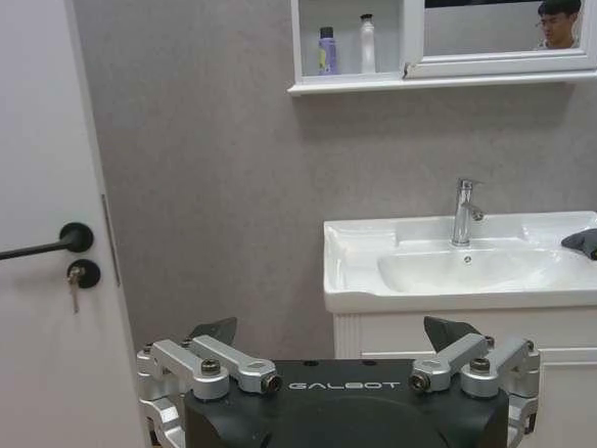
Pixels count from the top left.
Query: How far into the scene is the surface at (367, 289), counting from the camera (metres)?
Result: The camera is 0.787 metres from the surface at (367, 289).
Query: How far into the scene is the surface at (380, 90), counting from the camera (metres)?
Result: The camera is 1.127 metres from the surface at (380, 90).
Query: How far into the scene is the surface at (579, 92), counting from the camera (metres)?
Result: The camera is 1.099 metres from the surface at (579, 92).
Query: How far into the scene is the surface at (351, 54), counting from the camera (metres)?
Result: The camera is 1.105 metres from the surface at (351, 54).
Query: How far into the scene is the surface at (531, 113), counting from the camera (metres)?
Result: The camera is 1.119 metres from the surface at (531, 113).
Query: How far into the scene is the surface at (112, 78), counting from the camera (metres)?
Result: The camera is 1.169 metres from the surface at (112, 78).
